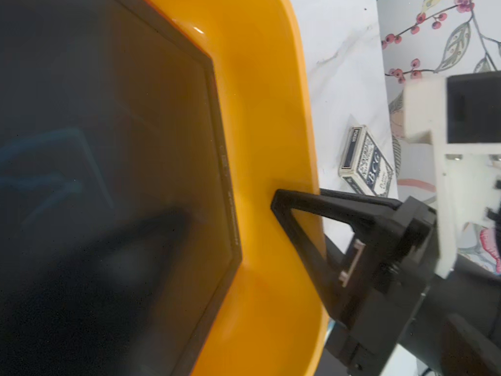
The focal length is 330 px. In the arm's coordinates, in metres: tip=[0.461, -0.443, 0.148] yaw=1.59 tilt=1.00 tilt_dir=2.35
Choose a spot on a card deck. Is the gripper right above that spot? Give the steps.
Card deck: at (366, 160)
Spot straight below the gripper: (103, 273)
Offset right in the picture ≈ 0.270 m
Offset up in the picture ≈ 0.082 m
Picture right, in the arm's axes = (cos(yaw), sin(yaw)) = (cos(1.59), sin(1.59)) = (-0.019, 1.000)
Picture up, in the arm's axes = (-sin(yaw), cos(yaw)) = (-1.000, -0.019)
Move = offset right * picture right + offset up * picture up = 0.270 * (-0.019, 1.000) + 0.082 * (-1.000, -0.019) = (-0.087, 0.268) m
New position = tip + move = (0.461, -0.443) + (-0.087, 0.268) = (0.374, -0.175) m
Length of the move = sqrt((-0.087)^2 + 0.268^2) = 0.282 m
Lined up (within 0.02 m)? 0.282 >= 0.02, so no
